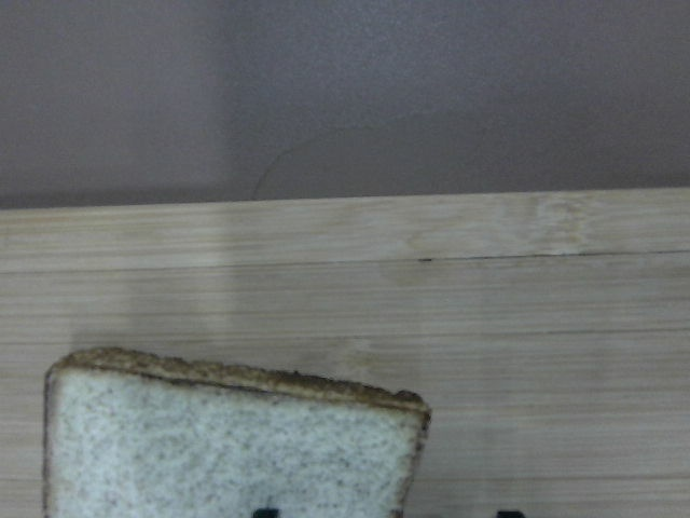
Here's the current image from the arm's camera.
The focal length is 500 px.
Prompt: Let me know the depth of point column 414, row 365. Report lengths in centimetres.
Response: 15.0 cm

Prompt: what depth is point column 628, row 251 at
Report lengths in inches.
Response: 5.7 in

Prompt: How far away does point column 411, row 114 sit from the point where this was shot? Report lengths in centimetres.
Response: 16.3 cm

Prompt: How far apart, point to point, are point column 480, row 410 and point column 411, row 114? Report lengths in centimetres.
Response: 9.6 cm

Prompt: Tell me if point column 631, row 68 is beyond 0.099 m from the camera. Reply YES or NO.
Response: YES

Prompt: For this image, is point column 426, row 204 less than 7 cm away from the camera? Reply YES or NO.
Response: NO

